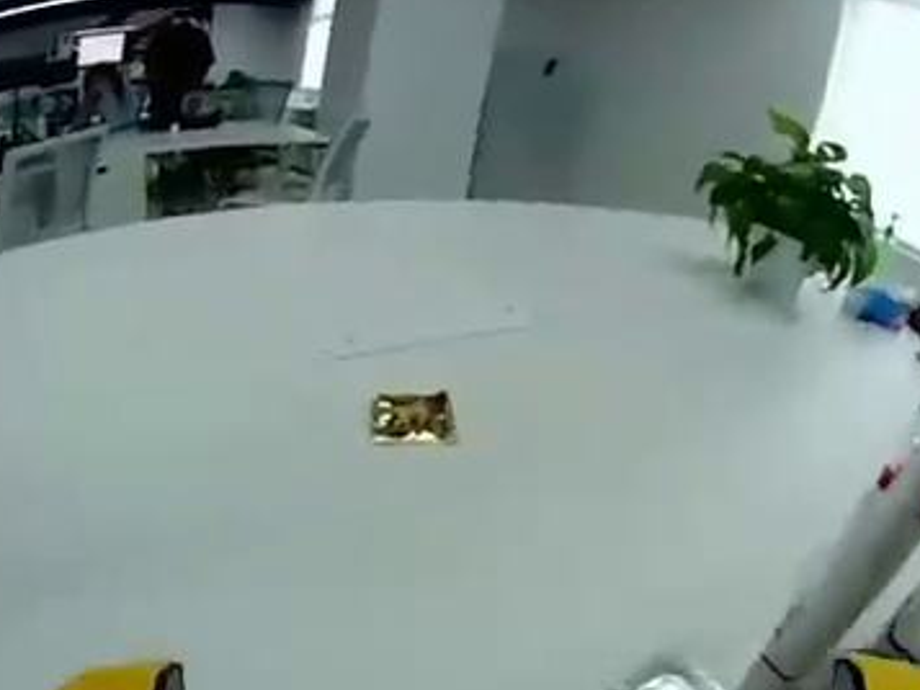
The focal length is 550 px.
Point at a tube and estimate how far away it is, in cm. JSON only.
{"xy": [838, 583], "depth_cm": 19.8}
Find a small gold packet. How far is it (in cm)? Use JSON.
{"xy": [413, 418], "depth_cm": 41.4}
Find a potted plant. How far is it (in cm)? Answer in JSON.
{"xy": [795, 207], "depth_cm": 81.5}
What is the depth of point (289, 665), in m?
0.229
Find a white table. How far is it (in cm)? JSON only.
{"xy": [186, 449], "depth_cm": 33.6}
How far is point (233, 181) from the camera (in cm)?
277.1
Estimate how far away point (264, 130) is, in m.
2.249
